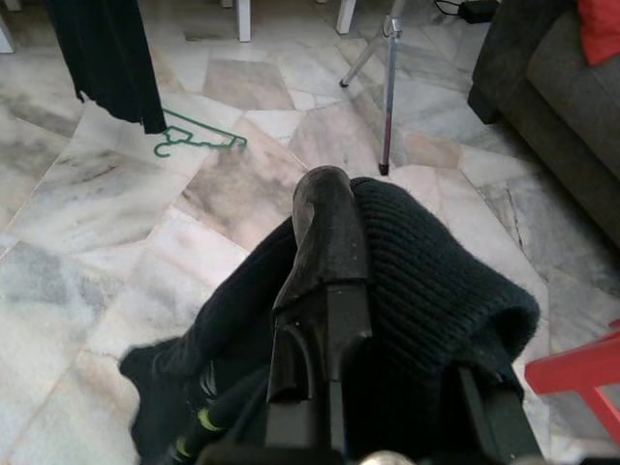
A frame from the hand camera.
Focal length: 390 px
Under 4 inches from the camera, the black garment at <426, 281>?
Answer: yes
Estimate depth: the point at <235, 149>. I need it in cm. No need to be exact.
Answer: 110
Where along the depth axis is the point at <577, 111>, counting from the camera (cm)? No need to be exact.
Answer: 96
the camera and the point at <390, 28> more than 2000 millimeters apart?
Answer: no
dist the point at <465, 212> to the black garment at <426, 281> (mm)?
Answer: 1098
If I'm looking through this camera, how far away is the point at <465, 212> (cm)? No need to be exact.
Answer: 109
